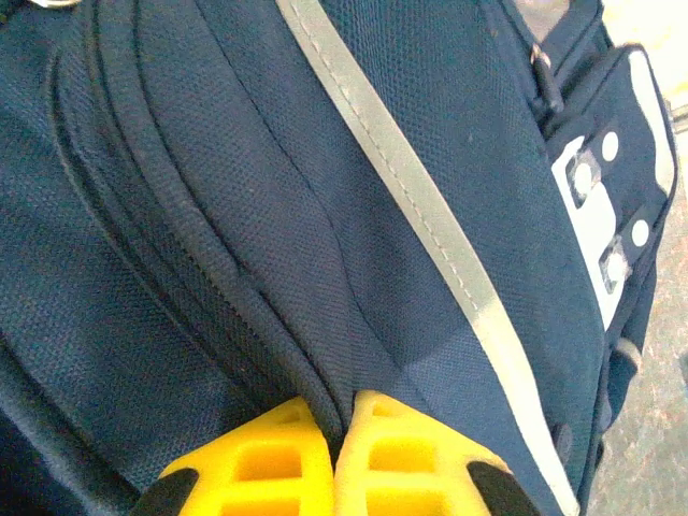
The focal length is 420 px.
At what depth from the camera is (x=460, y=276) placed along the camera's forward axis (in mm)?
132

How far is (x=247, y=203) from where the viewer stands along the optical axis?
8.0 centimetres

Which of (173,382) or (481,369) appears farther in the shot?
(481,369)

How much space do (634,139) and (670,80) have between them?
15.62 inches

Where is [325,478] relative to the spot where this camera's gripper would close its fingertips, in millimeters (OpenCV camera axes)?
(-3, -3, -34)

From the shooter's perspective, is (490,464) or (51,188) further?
(51,188)

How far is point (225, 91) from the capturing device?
82 millimetres

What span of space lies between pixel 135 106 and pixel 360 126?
2.20 inches

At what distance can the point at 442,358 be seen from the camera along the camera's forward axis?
0.131 m

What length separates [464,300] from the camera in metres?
0.135

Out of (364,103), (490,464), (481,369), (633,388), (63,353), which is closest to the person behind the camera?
(490,464)

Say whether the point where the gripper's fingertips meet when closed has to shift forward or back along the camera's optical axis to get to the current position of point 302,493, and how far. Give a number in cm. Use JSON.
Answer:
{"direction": "back", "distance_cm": 3.7}

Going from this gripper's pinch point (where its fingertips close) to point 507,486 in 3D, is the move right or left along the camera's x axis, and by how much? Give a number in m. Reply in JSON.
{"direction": "right", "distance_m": 0.022}

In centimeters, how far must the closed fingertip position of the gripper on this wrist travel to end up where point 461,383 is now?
5.7

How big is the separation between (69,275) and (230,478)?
55 mm

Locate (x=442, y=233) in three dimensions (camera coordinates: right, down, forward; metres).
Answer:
(0.031, -0.008, 0.128)

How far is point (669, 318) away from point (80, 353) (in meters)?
0.563

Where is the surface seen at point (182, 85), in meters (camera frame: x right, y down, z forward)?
(-0.029, -0.032, 0.077)

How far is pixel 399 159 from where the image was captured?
0.387ft

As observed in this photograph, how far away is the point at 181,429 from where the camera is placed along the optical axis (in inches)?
3.62

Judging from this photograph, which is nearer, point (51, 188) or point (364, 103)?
point (51, 188)

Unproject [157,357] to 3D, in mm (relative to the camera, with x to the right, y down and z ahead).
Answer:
(-39, 21, 91)

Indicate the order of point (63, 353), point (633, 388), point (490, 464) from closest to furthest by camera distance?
point (490, 464), point (63, 353), point (633, 388)

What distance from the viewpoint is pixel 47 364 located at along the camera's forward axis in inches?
3.21

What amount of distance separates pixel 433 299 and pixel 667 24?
0.517 meters

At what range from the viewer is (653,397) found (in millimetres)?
410
